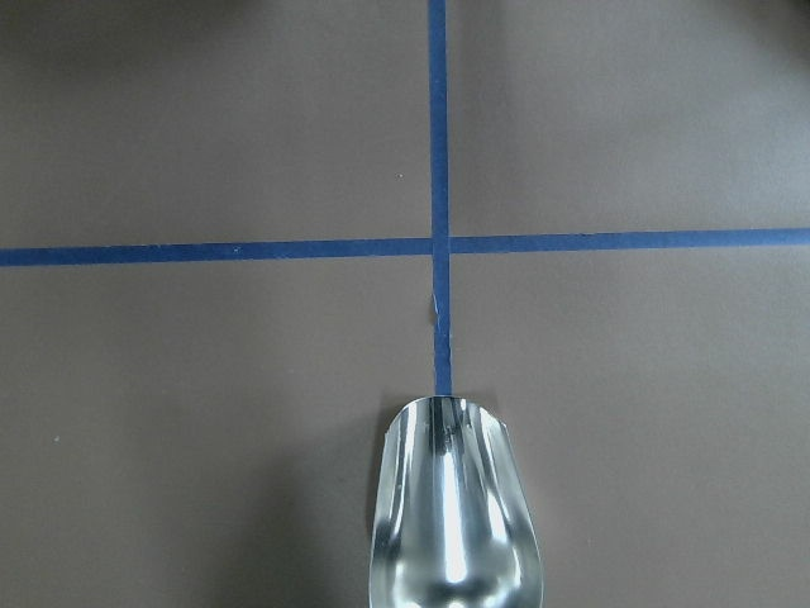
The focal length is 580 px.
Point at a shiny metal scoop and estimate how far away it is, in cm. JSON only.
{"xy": [453, 545], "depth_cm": 33.2}
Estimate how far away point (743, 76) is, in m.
0.35
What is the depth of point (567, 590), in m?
0.37
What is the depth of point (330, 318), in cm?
34.4
